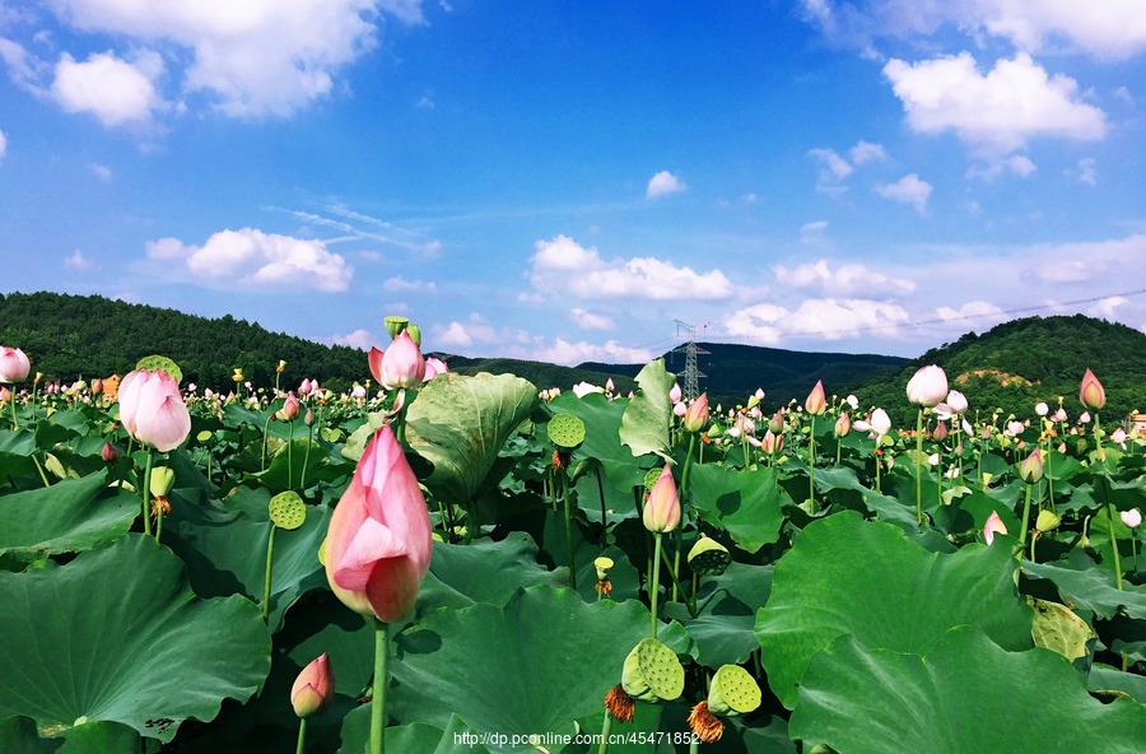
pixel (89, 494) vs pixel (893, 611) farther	pixel (89, 494)
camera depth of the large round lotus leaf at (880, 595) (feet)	5.2
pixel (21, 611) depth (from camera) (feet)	4.8
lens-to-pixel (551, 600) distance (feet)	5.0
